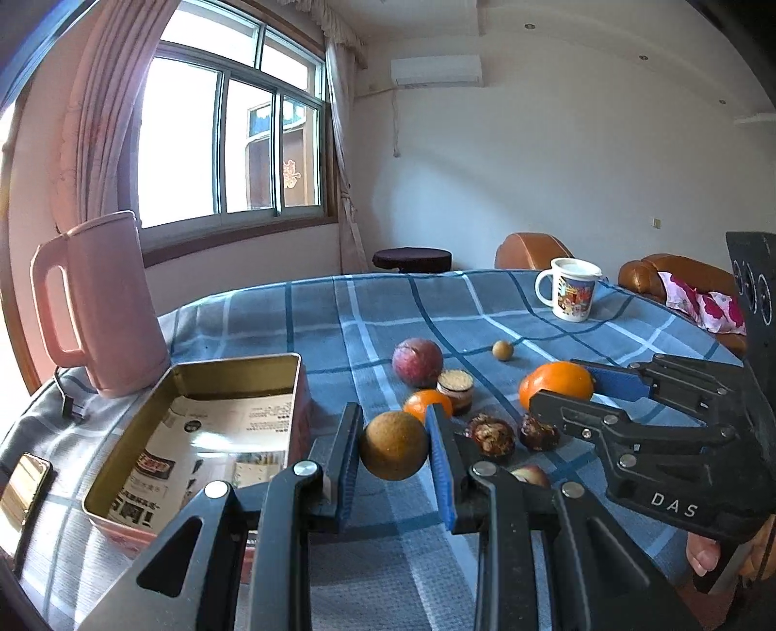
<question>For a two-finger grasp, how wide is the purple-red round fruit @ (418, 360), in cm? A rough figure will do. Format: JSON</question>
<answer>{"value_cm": 5}</answer>
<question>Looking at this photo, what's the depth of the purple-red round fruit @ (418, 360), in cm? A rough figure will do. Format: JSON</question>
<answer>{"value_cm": 28}</answer>
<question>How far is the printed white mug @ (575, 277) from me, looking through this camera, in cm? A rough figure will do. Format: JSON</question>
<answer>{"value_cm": 43}</answer>
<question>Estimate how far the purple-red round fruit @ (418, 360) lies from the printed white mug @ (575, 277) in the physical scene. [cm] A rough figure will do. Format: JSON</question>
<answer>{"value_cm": 34}</answer>
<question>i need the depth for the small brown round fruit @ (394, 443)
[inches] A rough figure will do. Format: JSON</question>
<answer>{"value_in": 4}</answer>
